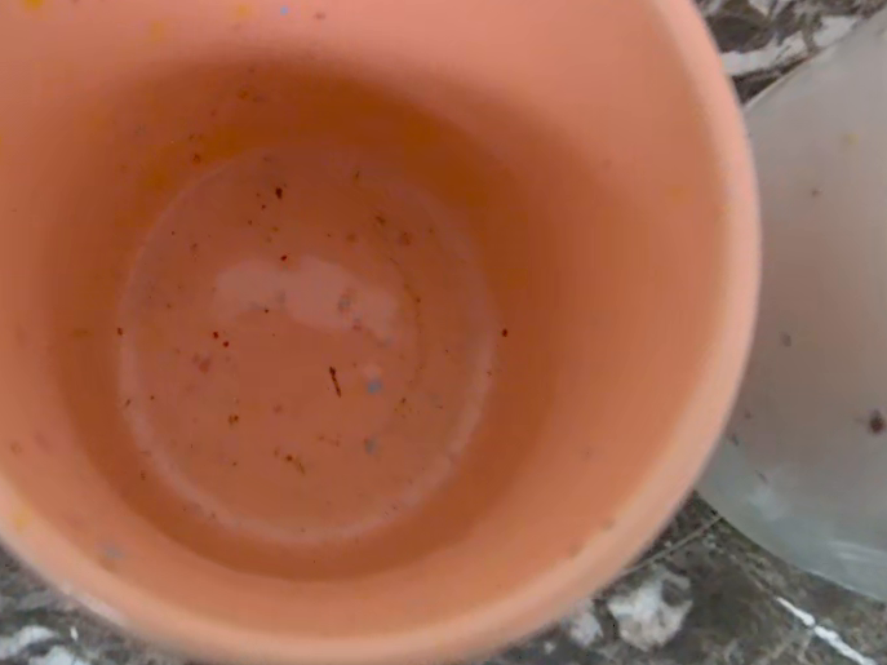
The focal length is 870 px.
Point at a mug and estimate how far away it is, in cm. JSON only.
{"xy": [316, 208], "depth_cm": 13.9}
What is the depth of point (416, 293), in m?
0.137
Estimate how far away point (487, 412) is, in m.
0.131
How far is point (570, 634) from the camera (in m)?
0.172
